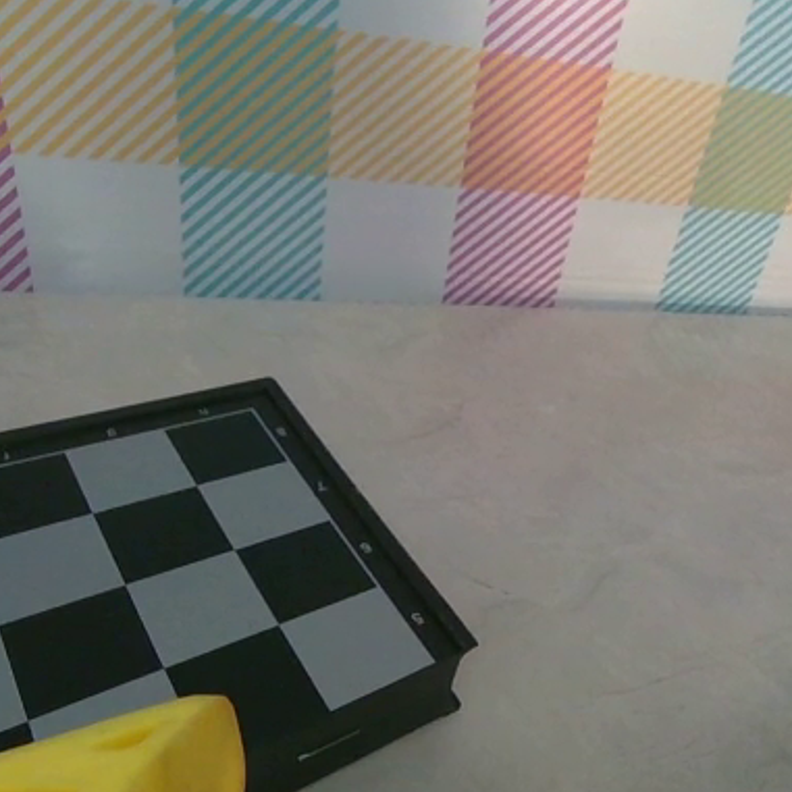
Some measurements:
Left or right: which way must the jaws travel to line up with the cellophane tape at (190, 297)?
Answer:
I don't see any cellophane tape in this image.
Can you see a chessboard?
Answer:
Yes.
